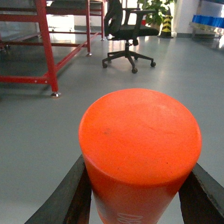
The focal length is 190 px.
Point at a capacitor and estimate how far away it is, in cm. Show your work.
Position in the image: (140, 139)
Endpoints: (86, 170), (201, 140)
Span in the image = sqrt((201 - 86)^2 + (170 - 140)^2) = 119 px
True span: about 4.3 cm
Depth = focal length * true span / span in the image = 190 * 4.3 / 119 = 6.9 cm
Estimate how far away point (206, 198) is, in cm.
6.6
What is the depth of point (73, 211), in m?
0.07
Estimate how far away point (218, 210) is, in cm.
6.1
